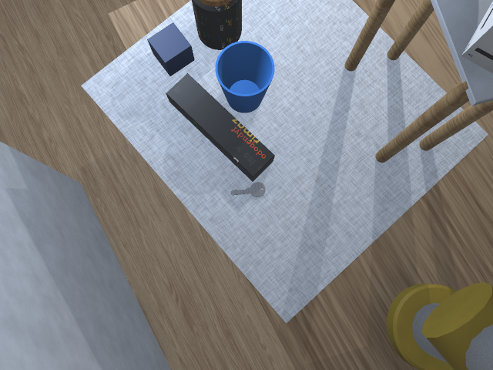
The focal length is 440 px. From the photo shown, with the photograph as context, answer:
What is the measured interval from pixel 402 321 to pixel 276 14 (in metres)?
0.508

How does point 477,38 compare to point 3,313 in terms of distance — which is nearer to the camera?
point 477,38

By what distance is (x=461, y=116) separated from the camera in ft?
1.807

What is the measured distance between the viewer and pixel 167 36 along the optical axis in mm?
658

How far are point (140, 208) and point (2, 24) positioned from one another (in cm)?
79.9

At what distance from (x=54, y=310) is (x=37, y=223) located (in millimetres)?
209

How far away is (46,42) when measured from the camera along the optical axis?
4.846 feet

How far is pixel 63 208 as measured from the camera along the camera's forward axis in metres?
1.103

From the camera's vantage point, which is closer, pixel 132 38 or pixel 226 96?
pixel 226 96

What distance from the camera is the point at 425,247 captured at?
2.141ft

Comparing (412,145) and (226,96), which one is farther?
(412,145)

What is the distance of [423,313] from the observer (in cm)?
58.3

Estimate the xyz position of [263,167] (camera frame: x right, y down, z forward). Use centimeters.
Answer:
(2.5, -2.5, 64.2)

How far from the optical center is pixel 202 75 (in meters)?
0.697

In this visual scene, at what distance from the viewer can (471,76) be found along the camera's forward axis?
0.403 meters

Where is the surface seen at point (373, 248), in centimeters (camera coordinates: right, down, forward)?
(18.9, 9.4, 65.2)

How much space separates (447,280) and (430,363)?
0.123m
